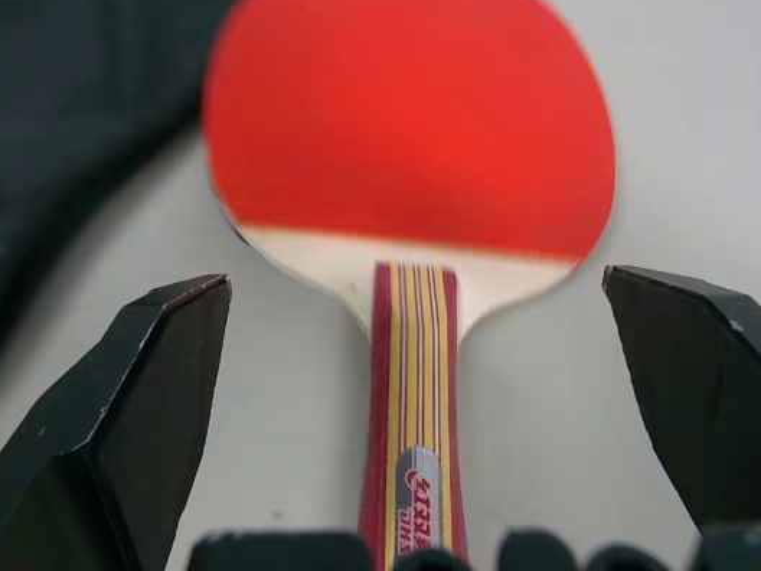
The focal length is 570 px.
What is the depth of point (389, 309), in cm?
17.3
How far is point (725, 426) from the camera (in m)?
0.07
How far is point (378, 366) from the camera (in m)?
0.17
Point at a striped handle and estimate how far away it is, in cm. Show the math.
Location: (411, 426)
Edges: (370, 417), (456, 414)
Size in the image = √((456 - 370)² + (417 - 414)²) = 86 px
True size ≈ 2.4 cm
Distance from the camera = focal length · true size / size in the image = 570 · 2.4 / 86 = 15.9 cm
